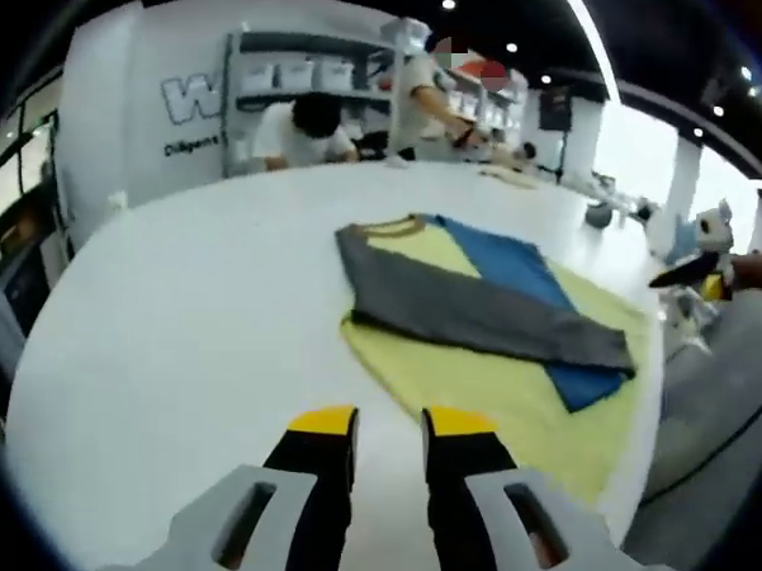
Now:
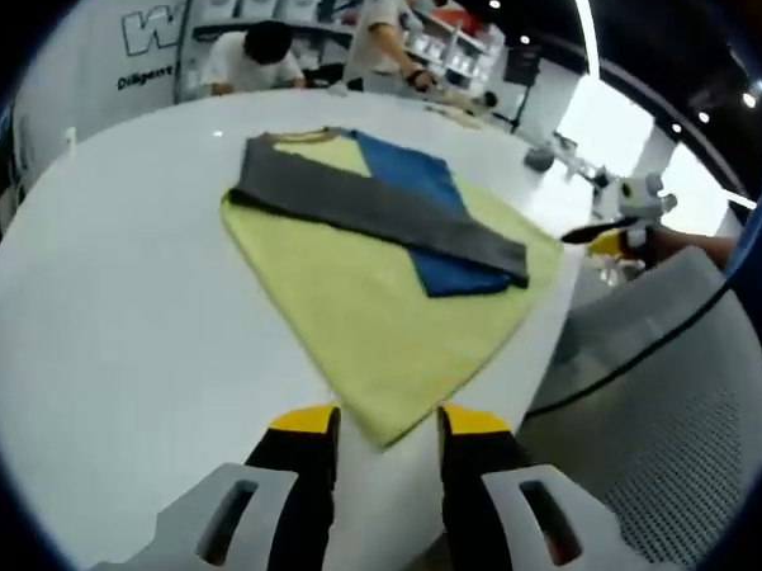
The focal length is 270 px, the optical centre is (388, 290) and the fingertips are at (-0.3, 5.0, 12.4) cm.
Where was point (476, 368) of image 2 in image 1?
[606, 473]
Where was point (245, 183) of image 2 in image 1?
[363, 300]
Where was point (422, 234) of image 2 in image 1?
[551, 346]
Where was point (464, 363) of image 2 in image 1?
[600, 472]
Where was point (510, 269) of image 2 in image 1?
[623, 365]
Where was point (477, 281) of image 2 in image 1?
[601, 386]
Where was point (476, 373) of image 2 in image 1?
[607, 478]
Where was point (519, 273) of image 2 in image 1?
[629, 367]
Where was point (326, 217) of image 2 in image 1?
[461, 339]
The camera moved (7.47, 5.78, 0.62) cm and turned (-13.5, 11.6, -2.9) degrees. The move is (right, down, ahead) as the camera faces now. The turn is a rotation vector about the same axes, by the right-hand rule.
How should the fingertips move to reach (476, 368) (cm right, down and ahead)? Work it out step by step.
Same point in image 1: (606, 473)
Lens distortion: too large to triangulate
Depth by eye ≈ 17.1 cm
Right of the camera ≈ 6.0 cm
Down from the camera ≈ 5.3 cm
Offset = (right, down, depth) - fingertips = (6.0, 5.3, 17.1) - (-0.3, 5.0, 12.4) = (6.3, 0.3, 4.7) cm
Between the fingers? no
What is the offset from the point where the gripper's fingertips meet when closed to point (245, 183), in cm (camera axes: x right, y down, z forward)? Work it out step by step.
Same point in image 1: (363, 300)
Lens distortion: too large to triangulate
Depth by eye ≈ 23.8 cm
Right of the camera ≈ -15.0 cm
Down from the camera ≈ -11.2 cm
Offset = (right, down, depth) - fingertips = (-15.0, -11.2, 23.8) - (-0.3, 5.0, 12.4) = (-14.7, -16.2, 11.4) cm
Between the fingers? no
